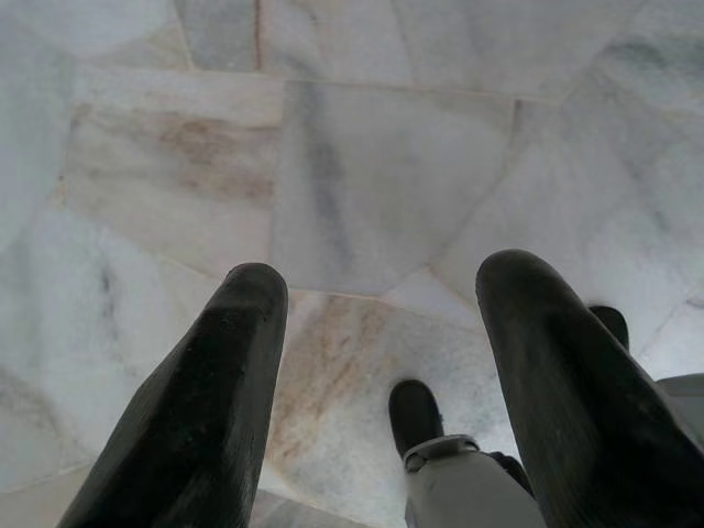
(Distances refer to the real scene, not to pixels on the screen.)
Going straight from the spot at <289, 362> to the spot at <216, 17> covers 0.545 metres.
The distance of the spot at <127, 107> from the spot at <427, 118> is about 0.468 metres.
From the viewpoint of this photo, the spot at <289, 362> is 0.655 metres away.
